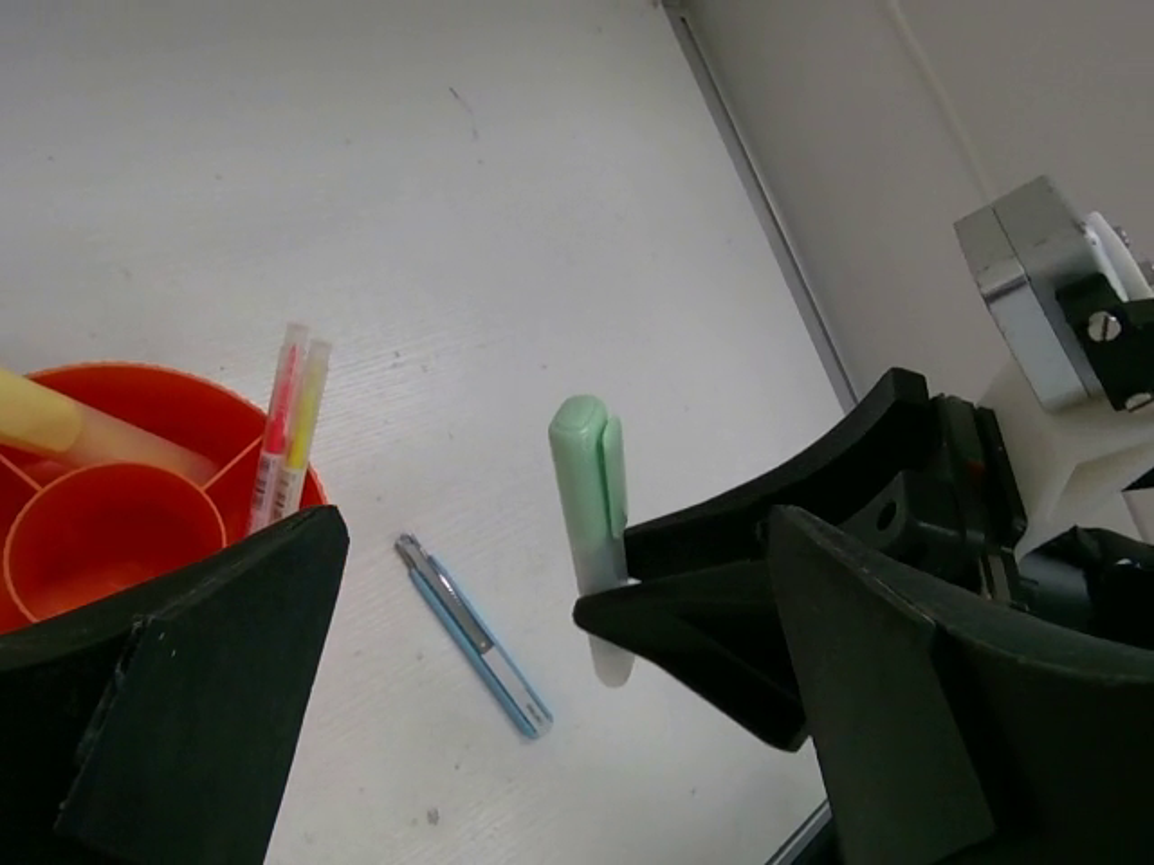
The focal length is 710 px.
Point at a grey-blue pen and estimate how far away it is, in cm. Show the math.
Pixel: (435, 584)
Edges: (401, 538), (544, 735)
Size in the image = √((544 − 401)² + (735 − 538)²) = 243 px
True size ≈ 14.1 cm
Distance = focal length × true size ÷ size in the image = 710 × 14.1 ÷ 243 = 41.2 cm
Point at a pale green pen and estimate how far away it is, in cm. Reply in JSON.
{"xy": [586, 446], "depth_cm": 19.9}
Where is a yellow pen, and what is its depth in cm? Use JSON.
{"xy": [302, 424], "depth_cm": 27.9}
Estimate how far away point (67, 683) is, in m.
0.07
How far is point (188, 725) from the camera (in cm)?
9.1
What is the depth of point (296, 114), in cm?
42.9
